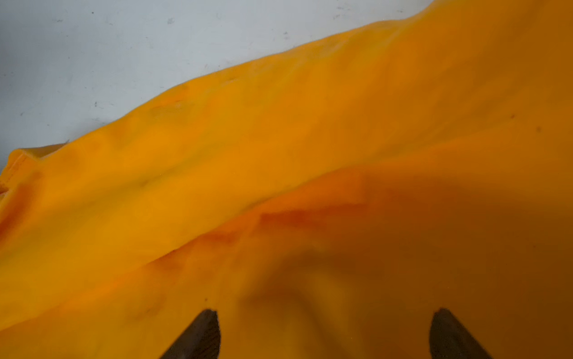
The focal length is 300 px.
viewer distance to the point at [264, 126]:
0.145 metres
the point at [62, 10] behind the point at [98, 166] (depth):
0.077 metres
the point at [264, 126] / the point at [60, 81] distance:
0.185 metres
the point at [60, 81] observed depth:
0.240 metres
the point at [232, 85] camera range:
0.169 metres
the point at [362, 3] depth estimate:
0.178 metres
